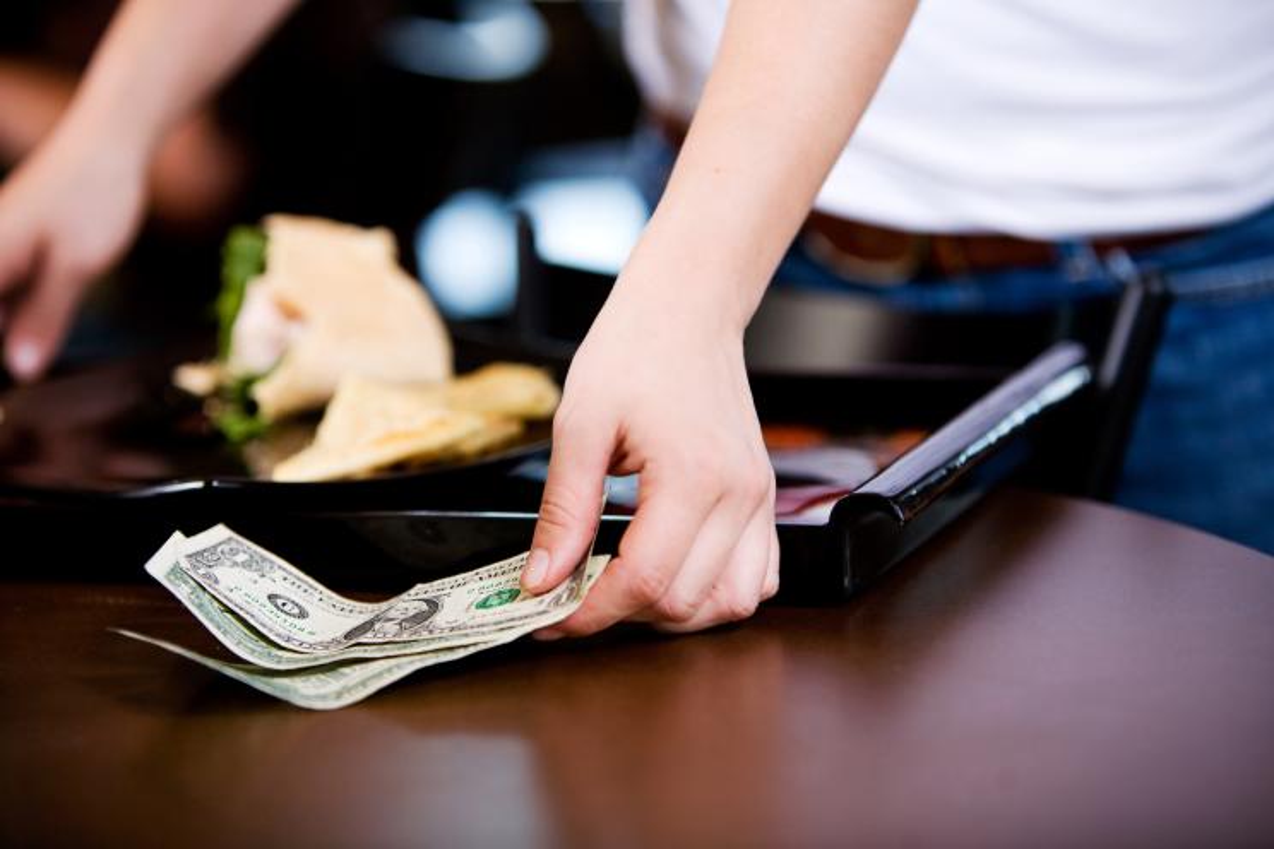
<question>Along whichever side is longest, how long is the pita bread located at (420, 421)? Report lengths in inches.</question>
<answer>approximately 4.7 inches</answer>
